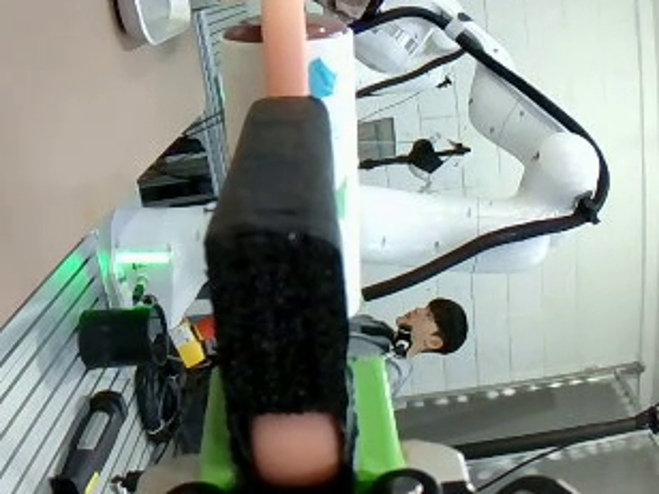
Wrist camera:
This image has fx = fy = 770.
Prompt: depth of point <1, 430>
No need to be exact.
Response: Roughly 0.72 m from the viewpoint.

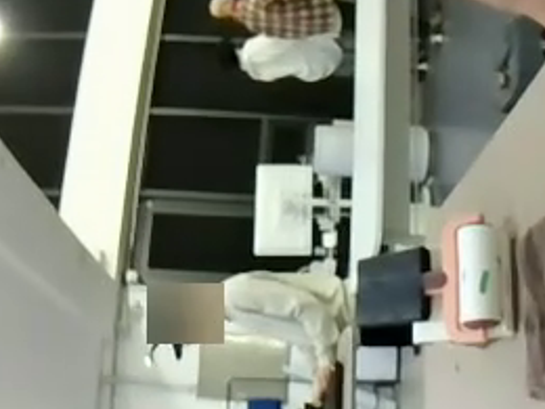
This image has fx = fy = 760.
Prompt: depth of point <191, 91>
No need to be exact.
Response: Roughly 6.59 m from the viewpoint.

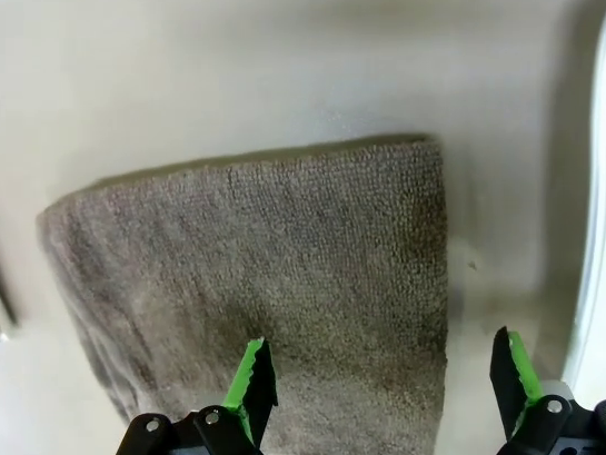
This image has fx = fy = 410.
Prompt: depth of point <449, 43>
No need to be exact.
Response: Roughly 0.11 m from the viewpoint.

